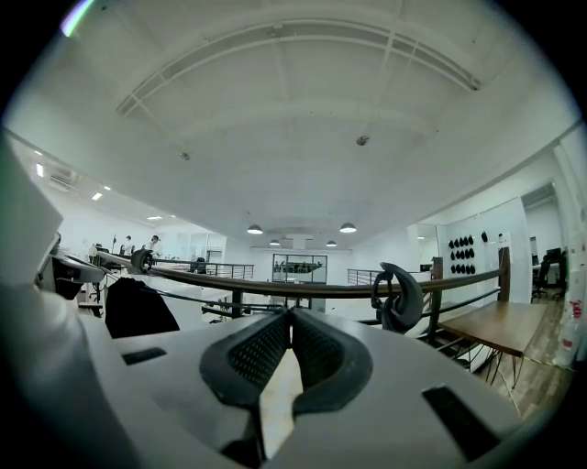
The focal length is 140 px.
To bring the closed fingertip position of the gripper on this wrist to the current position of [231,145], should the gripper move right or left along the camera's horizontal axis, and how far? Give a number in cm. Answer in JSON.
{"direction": "left", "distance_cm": 122.3}

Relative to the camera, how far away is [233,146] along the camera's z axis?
7.657 ft

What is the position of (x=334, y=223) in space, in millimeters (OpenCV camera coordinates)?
(1636, -690, 5413)

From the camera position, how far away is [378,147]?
2146 mm

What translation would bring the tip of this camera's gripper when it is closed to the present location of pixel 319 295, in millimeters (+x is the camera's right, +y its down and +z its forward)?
(157, 265, 654)

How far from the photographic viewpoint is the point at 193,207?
3.195 metres

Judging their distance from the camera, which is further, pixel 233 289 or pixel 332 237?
pixel 332 237

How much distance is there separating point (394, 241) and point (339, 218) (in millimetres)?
2067

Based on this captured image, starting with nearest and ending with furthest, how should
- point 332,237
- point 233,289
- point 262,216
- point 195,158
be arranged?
1. point 233,289
2. point 195,158
3. point 262,216
4. point 332,237

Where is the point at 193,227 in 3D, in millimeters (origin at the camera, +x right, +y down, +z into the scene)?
(-4141, -523, 4986)

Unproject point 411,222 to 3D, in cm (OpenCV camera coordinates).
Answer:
(293.7, -45.4, 283.8)

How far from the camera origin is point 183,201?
284.0 cm

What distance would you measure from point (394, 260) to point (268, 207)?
4313mm

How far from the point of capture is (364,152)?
7.626 feet

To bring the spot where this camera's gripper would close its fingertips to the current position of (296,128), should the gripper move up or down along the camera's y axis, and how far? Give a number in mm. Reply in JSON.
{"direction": "up", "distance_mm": 2042}

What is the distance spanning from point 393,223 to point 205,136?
16.189ft

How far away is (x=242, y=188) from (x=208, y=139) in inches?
62.94

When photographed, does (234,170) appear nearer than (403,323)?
No

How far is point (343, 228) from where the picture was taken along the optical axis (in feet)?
12.868

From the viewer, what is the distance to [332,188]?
3.514 meters

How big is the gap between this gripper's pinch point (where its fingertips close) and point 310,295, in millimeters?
719

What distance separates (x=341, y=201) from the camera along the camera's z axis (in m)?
4.027

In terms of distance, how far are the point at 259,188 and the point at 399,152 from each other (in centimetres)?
343.5

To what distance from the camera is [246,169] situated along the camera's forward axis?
297.5cm

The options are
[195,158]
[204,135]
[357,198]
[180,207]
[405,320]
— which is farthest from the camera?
[357,198]

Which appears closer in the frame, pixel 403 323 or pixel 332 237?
pixel 403 323

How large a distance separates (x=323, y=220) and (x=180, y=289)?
5175mm
